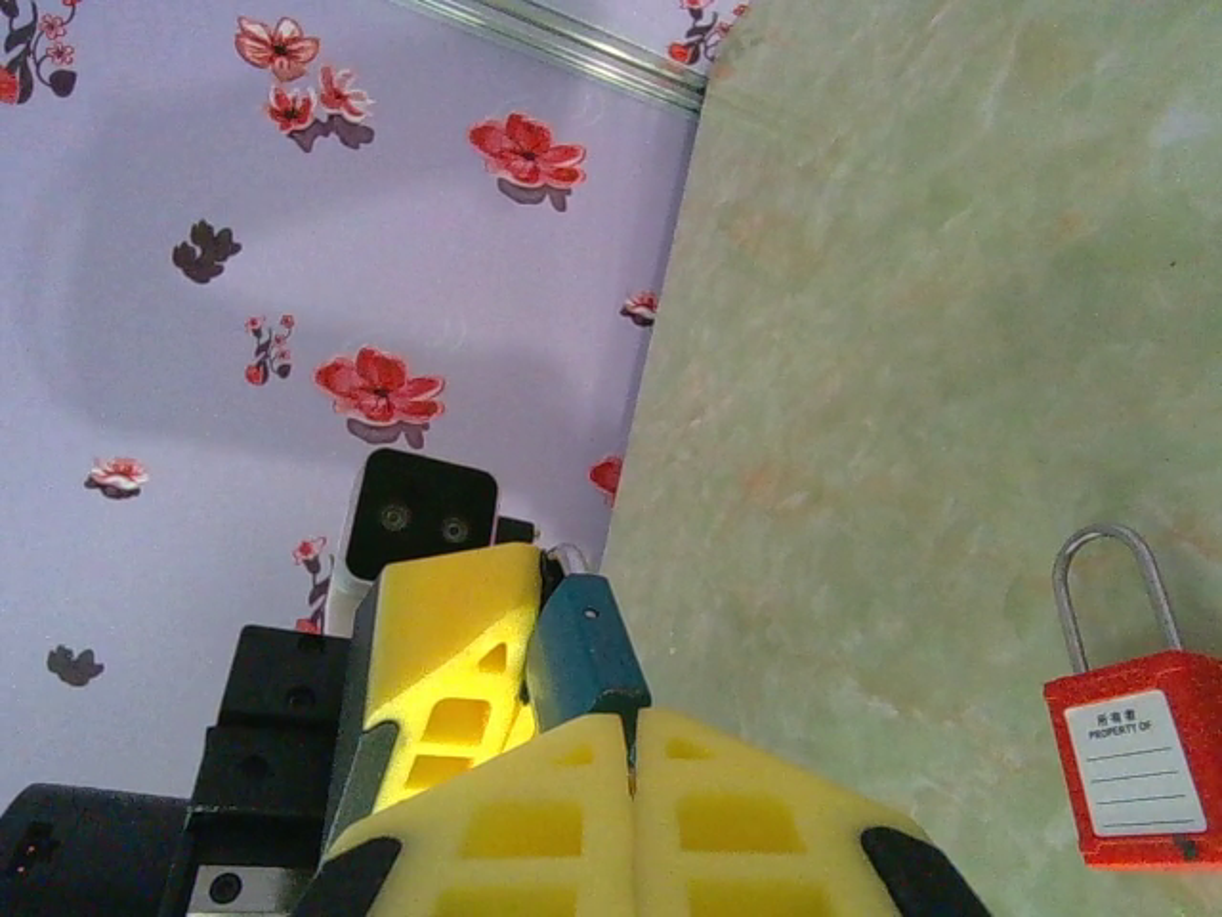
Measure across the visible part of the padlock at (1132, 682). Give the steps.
Real size ≈ 8.4 cm
Edges: (1132, 532), (1132, 870)
Size in the image = 870 - 532 = 338 px
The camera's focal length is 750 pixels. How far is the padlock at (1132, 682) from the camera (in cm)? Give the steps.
Depth = focal length * real size / size in the image = 750 * 8.4 / 338 = 18.6 cm
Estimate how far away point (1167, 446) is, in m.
0.206
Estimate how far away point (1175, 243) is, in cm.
21.8
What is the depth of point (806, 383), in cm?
40.1
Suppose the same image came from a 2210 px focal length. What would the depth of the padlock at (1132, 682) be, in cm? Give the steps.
Depth = focal length * real size / size in the image = 2210 * 8.4 / 338 = 54.9 cm
